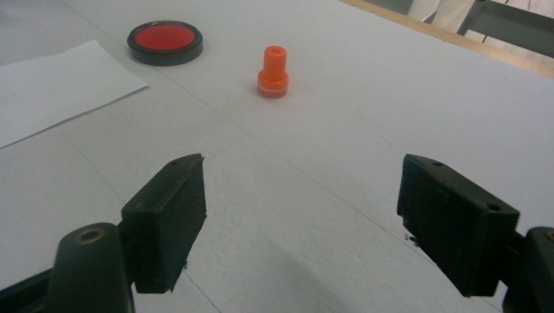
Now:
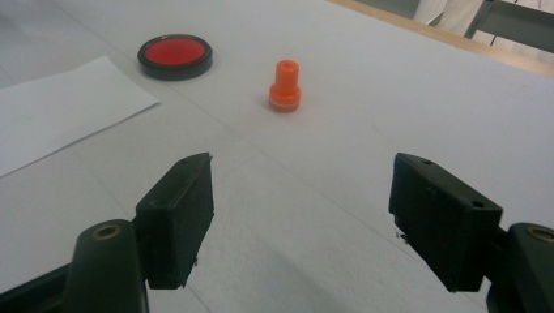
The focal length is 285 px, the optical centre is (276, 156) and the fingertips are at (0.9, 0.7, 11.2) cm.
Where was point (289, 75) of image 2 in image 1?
[277, 60]
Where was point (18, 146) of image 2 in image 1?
[5, 125]
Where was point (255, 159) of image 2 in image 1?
[242, 142]
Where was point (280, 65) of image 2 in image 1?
[268, 51]
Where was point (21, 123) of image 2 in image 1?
[8, 102]
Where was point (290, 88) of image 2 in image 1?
[278, 73]
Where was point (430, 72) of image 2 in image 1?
[419, 64]
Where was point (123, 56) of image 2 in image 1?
[113, 41]
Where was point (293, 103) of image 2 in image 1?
[281, 89]
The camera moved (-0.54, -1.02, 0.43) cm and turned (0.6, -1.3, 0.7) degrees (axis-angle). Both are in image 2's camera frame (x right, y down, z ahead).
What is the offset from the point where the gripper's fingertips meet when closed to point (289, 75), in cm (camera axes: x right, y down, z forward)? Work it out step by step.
Match in image 1: (277, 60)
Lens distortion: small
With the camera's turn undone = (277, 60) rotated by (-0.6, 1.3, -0.7) degrees = (282, 63)
Shift in y = 63 - 75 = -12 px
Pixels from centre = 63 - 156 = -93 px
Depth = (focal length * move down - pixels from centre * move ahead) / shift = (285 * (-1.02) - (-93) * 0.43) / (-12) = (-290.7 - (-39.99)) / (-12) = -250.71 / (-12) = 20.9 cm
Right of the camera = (x - centre x) * depth / focal length = (289 - 276) * 20.9 / 285 = 1.0 cm
Down from the camera = (y - centre y) * depth / focal length = (75 - 156) * 20.9 / 285 = -5.9 cm
Offset = (right, down, depth) - fingertips = (1.0, -5.9, 20.9) - (0.9, 0.7, 11.2) = (0.1, -6.6, 9.7) cm
Would the fingertips close on that exact spot? no
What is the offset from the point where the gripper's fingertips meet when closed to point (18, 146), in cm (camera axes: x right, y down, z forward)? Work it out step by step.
Match in image 1: (5, 125)
Lens distortion: small
With the camera's turn undone = (5, 125) rotated by (-0.6, 1.3, -0.7) degrees = (17, 132)
Shift in y = 132 - 146 = -14 px
Pixels from centre = 132 - 156 = -24 px
Depth = (focal length * move down - pixels from centre * move ahead) / shift = (285 * (-1.02) - (-24) * 0.43) / (-14) = (-290.7 - (-10.32)) / (-14) = -280.38 / (-14) = 20.0 cm
Right of the camera ~ -18.3 cm
Down from the camera ~ -0.7 cm
Offset = (right, down, depth) - fingertips = (-18.3, -0.7, 20.0) - (0.9, 0.7, 11.2) = (-19.2, -1.4, 8.8) cm
Would the fingertips close on that exact spot? no
